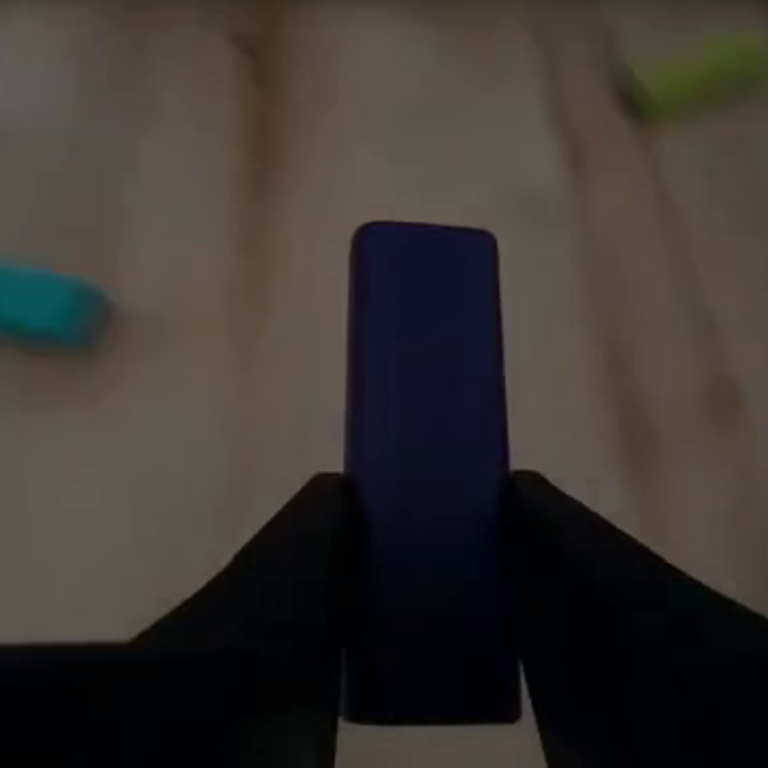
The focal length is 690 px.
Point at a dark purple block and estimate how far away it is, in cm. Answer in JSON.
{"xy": [429, 649], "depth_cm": 8.6}
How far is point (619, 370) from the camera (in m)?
0.250
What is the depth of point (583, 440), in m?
0.235
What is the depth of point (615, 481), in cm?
22.8
